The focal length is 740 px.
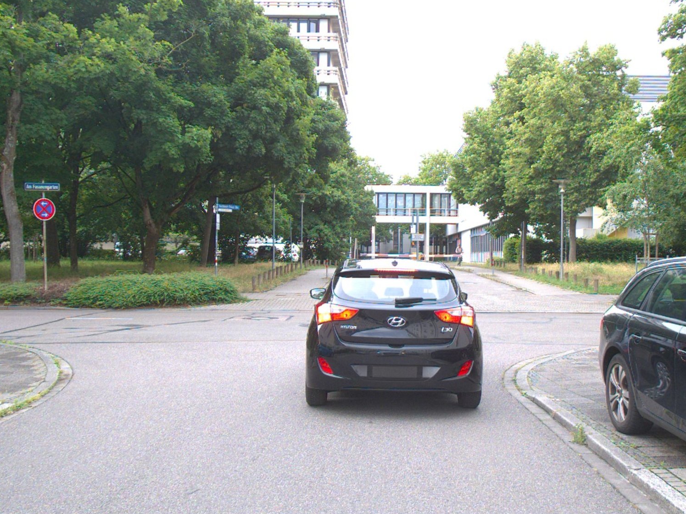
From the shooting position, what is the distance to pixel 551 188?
40.2 m

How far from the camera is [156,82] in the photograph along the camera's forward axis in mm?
24377

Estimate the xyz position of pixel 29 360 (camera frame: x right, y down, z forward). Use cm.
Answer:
(-456, 143, 1109)

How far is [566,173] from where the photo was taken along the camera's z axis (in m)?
39.1

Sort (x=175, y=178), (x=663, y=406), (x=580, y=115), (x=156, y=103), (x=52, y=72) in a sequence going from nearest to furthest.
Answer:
(x=663, y=406) < (x=52, y=72) < (x=156, y=103) < (x=175, y=178) < (x=580, y=115)

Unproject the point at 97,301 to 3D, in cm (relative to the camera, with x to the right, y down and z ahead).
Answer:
(-687, 121, 2124)

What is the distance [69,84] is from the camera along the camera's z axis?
68.5 ft

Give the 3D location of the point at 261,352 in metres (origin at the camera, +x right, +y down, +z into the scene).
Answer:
(-1.27, 1.43, 11.68)

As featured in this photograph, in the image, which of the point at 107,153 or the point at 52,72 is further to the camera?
the point at 107,153

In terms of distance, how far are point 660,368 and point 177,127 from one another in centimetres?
2086

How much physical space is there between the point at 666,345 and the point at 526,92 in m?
38.5

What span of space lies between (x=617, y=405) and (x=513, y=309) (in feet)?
49.8

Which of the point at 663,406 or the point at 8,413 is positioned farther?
the point at 8,413

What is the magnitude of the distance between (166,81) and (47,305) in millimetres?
8561

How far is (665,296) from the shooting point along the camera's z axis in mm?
5799

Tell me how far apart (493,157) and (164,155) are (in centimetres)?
2627

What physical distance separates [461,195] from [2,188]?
31500mm

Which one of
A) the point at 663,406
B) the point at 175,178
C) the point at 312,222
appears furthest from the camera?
the point at 312,222

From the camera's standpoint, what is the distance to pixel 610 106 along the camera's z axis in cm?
3882

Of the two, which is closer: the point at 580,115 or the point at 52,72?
the point at 52,72

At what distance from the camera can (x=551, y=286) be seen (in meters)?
29.4

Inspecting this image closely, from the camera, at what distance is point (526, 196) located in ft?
137

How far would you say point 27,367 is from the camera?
10577 millimetres
